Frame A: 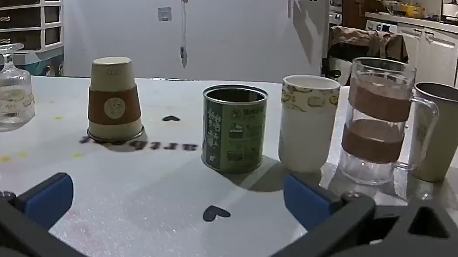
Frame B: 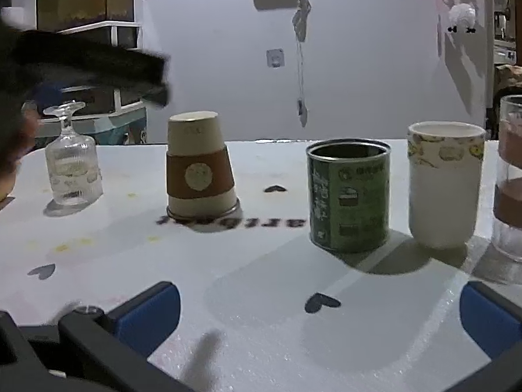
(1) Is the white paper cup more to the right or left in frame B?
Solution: right
